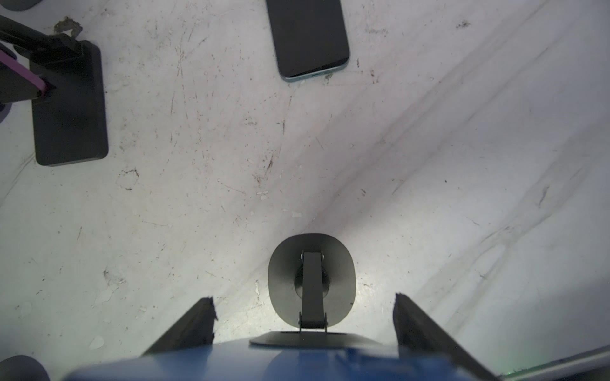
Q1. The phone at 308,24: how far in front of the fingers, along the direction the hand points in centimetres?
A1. 18.8

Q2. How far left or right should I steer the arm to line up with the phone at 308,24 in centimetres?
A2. right by 1.0

